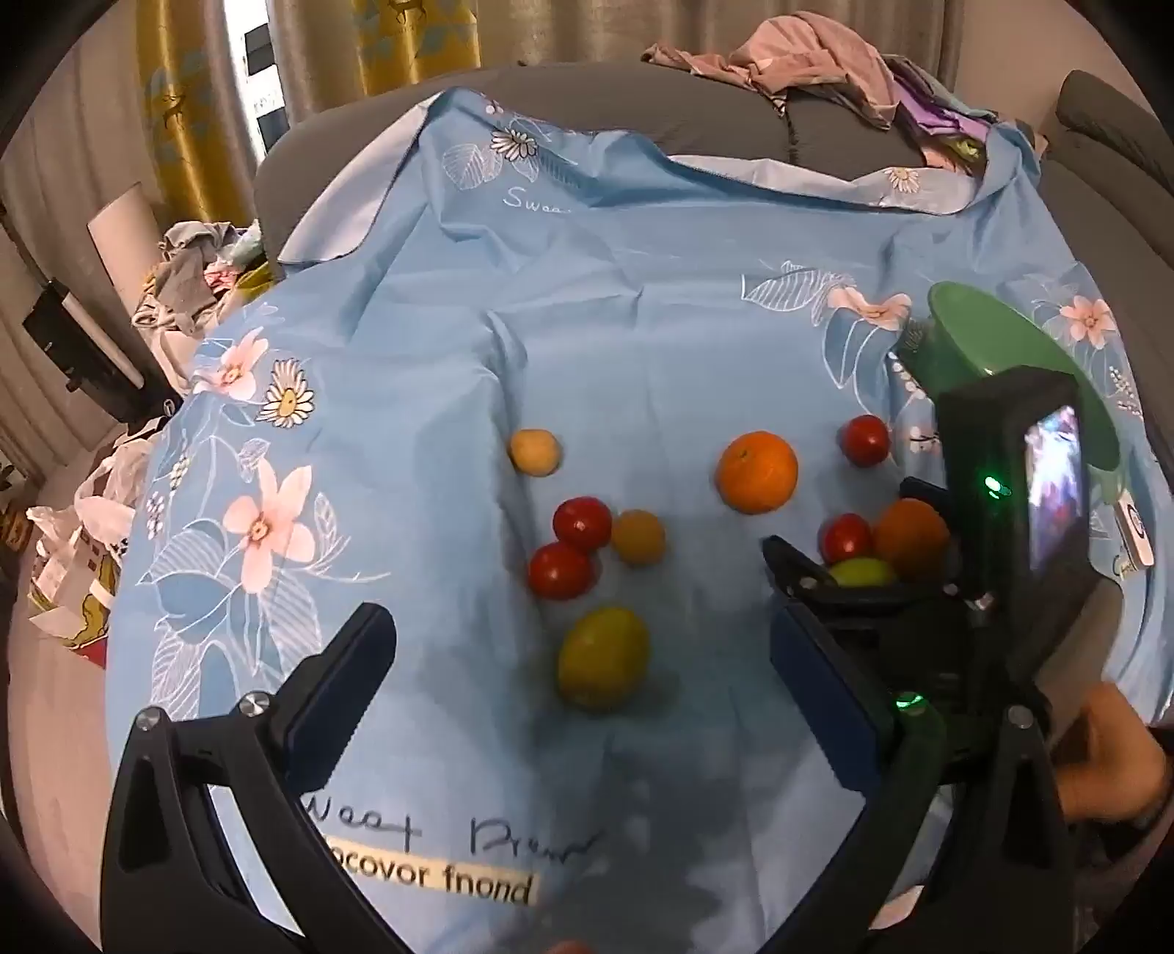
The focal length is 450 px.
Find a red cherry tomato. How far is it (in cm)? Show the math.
Pixel: (580, 518)
Endpoints: (552, 524), (611, 524)
Span in the image = 611 − 552 = 59 px
Physical span ≈ 2.7 cm
Depth = focal length × physical span / span in the image = 450 × 2.7 / 59 = 20.6 cm
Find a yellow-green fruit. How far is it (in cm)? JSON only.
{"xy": [605, 650], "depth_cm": 15.9}
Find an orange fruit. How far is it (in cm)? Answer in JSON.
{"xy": [756, 478], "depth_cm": 21.4}
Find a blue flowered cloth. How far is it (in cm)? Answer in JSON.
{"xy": [515, 273], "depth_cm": 35.1}
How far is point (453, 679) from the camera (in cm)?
17.7
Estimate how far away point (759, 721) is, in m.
0.140
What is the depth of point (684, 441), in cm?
25.9
